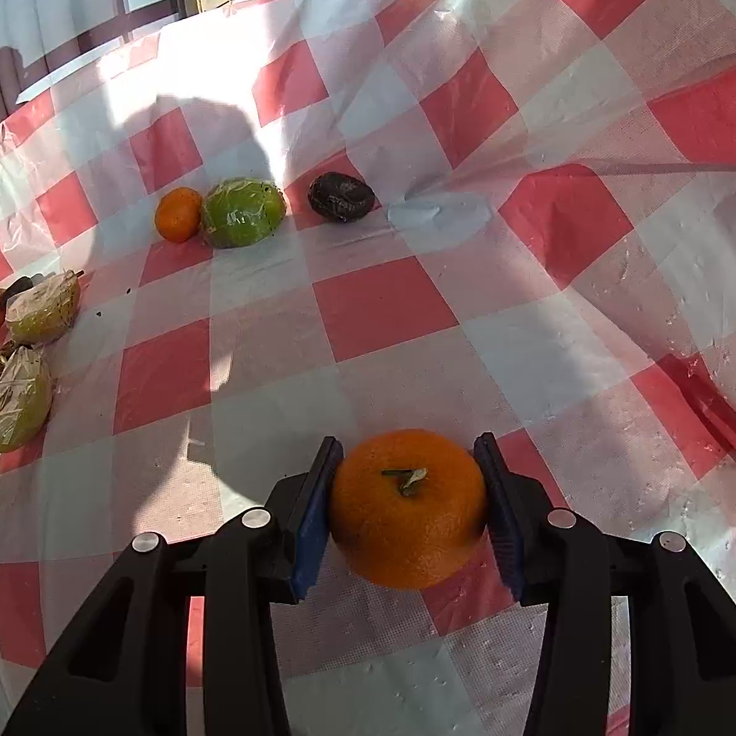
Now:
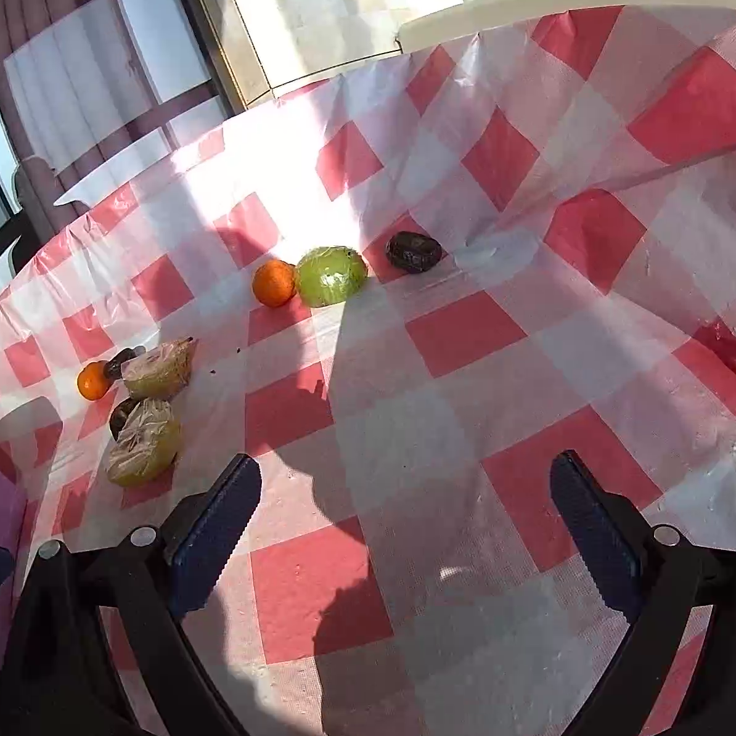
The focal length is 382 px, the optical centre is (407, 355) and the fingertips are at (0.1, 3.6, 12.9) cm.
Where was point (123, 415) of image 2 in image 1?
[3, 362]
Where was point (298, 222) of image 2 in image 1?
[219, 147]
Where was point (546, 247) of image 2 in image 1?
[500, 219]
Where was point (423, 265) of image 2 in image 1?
[349, 214]
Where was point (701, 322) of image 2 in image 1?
[674, 352]
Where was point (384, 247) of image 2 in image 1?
[307, 188]
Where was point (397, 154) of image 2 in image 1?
[346, 85]
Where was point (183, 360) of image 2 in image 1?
[67, 300]
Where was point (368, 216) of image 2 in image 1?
[298, 150]
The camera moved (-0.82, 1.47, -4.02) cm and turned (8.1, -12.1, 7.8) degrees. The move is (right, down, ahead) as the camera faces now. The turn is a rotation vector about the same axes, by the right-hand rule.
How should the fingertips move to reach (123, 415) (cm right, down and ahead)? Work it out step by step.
In image 1: (3, 362)
Lens distortion: too large to triangulate
Estimated depth ≈ 22.3 cm
Right of the camera ≈ -21.1 cm
Down from the camera ≈ 4.5 cm
Offset = (right, down, depth) - fingertips = (-21.1, 4.5, 22.3) - (0.1, 3.6, 12.9) = (-21.2, 0.9, 9.4) cm
Is that point where the fingertips would close? no
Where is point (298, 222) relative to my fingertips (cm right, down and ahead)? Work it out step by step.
In image 1: (219, 147)
Lens distortion: too large to triangulate
Estimated depth ≈ 32.0 cm
Right of the camera ≈ -9.9 cm
Down from the camera ≈ -12.0 cm
Offset = (right, down, depth) - fingertips = (-9.9, -12.0, 32.0) - (0.1, 3.6, 12.9) = (-10.0, -15.6, 19.1) cm
Is that point where the fingertips would close? no
